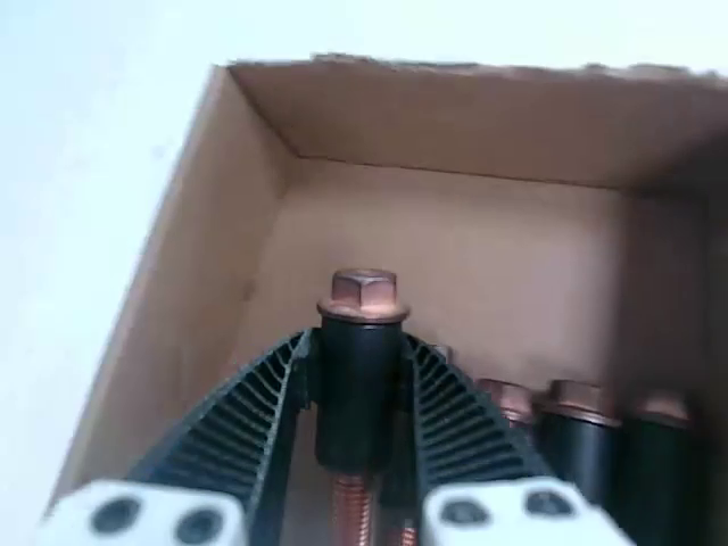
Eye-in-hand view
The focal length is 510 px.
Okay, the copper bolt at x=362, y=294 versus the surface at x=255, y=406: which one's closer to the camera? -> The surface at x=255, y=406 is the nearer one.
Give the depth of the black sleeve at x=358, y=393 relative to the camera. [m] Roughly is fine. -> It's 0.13 m away.
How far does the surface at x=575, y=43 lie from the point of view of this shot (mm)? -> It's roughly 193 mm from the lens.
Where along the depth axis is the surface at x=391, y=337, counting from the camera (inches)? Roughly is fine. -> Maybe 5 in.
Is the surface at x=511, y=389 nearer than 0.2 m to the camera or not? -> yes
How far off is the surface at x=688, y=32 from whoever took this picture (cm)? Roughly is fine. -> It's about 18 cm away.
